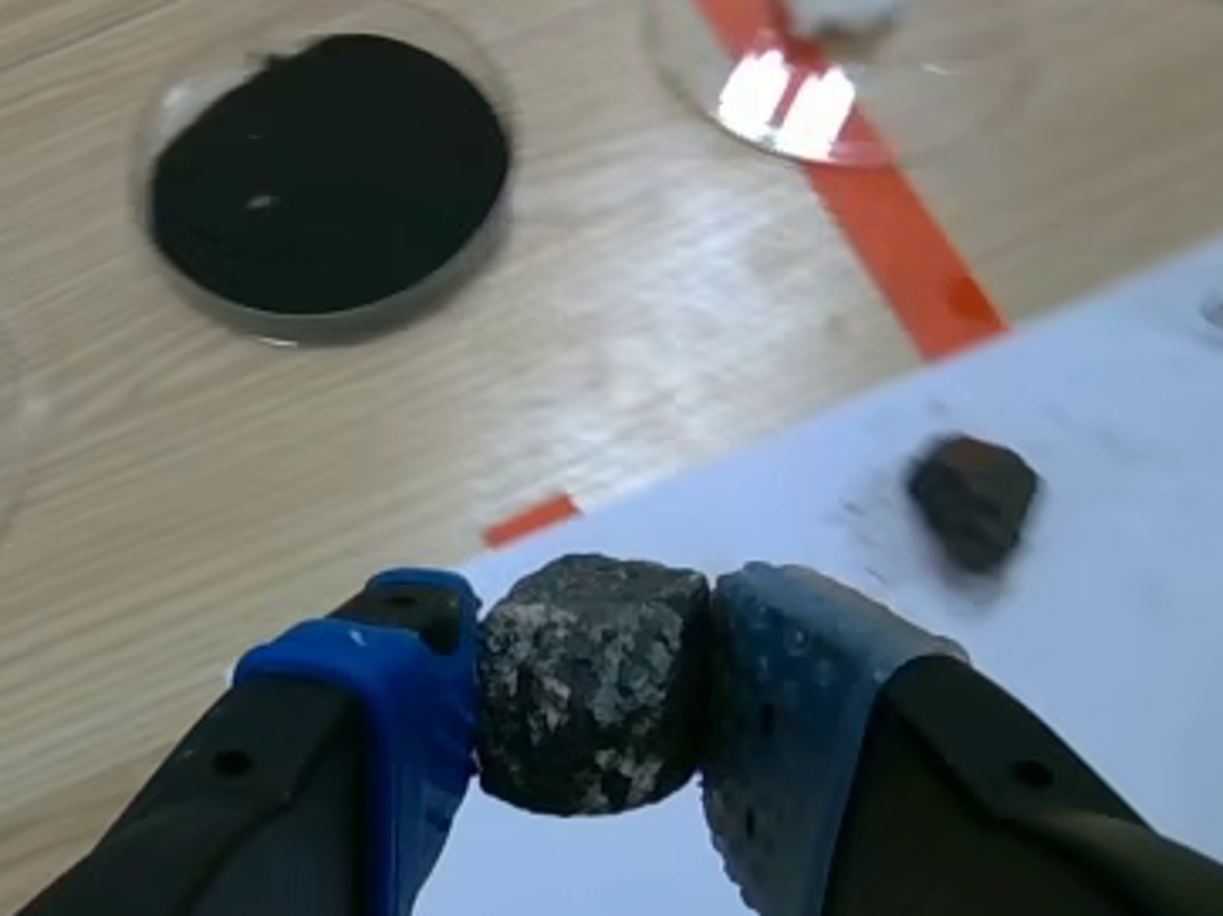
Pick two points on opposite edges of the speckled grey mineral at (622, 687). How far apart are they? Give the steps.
Physical size ~ 2.4 cm
Edges: (480, 679), (705, 693)
Size in pixels = sqrt((705 - 480)**2 + (693 - 679)**2) = 225 px
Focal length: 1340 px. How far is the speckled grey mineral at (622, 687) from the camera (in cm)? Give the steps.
Distance = focal length * physical size / size in pixels = 1340 * 2.4 / 225 = 14.3 cm
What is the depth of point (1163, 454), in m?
0.28
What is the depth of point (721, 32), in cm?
31.6
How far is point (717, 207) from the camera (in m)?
0.30
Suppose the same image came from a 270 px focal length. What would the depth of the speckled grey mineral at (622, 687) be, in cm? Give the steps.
Distance = focal length * physical size / size in pixels = 270 * 2.4 / 225 = 2.9 cm
